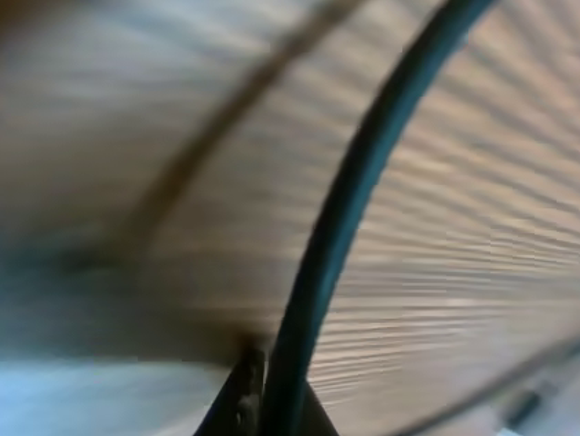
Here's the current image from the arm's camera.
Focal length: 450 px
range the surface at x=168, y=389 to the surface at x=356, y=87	7 cm
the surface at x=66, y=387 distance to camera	8 cm
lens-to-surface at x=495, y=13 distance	7 cm
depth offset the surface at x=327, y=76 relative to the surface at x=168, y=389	-3 cm
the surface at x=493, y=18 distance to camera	7 cm
